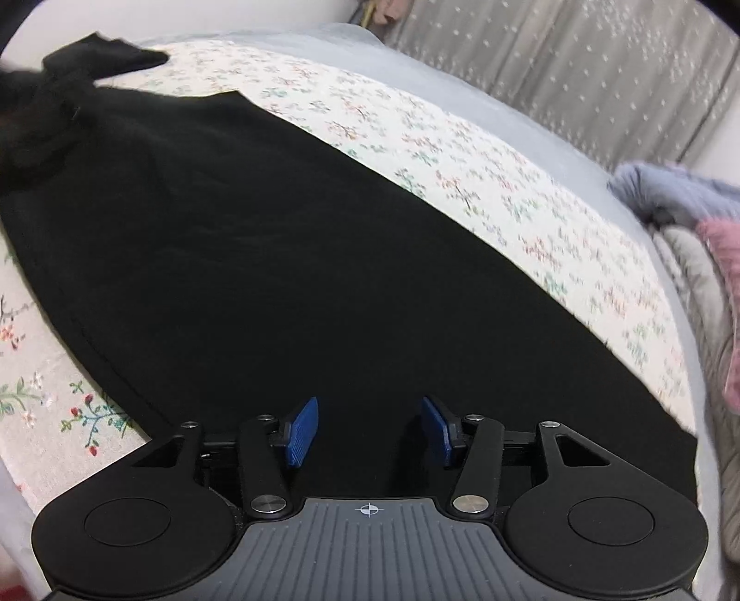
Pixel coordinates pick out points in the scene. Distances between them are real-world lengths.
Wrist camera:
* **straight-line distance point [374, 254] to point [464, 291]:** 5.9 centimetres
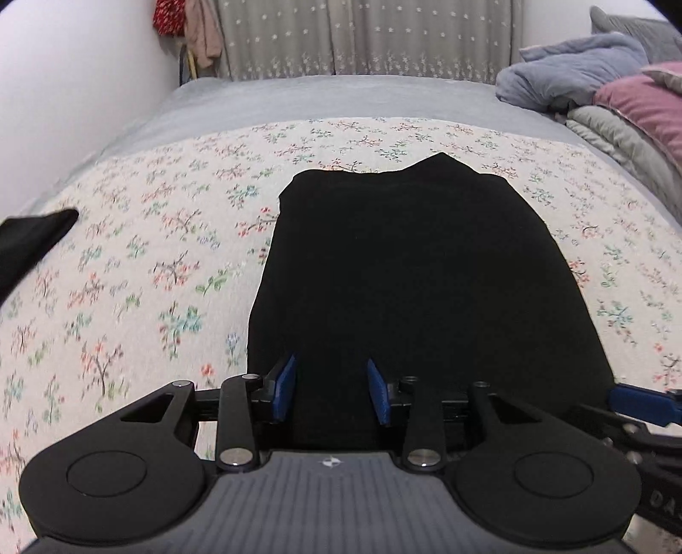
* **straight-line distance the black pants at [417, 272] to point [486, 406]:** 13.4 centimetres
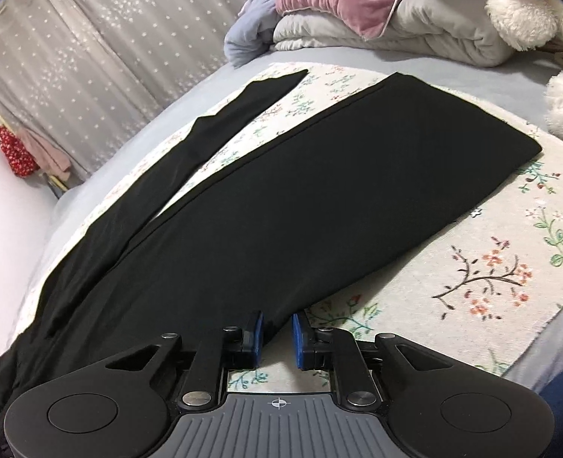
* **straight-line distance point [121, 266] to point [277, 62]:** 62.8 centimetres
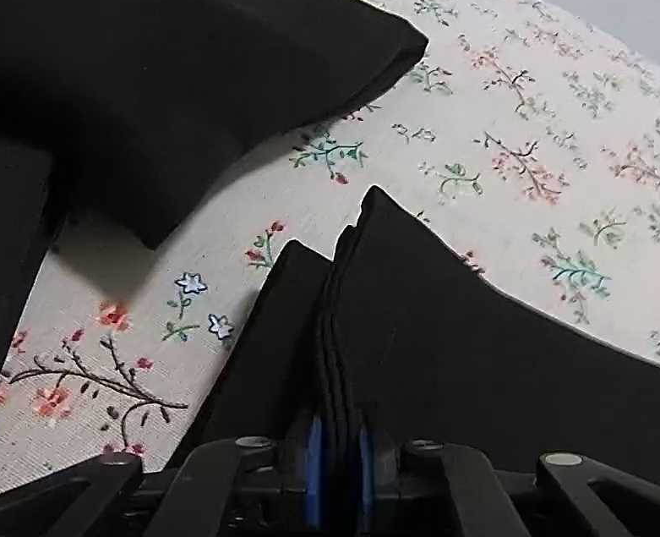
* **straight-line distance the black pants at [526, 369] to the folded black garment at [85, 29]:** 18.4 centimetres
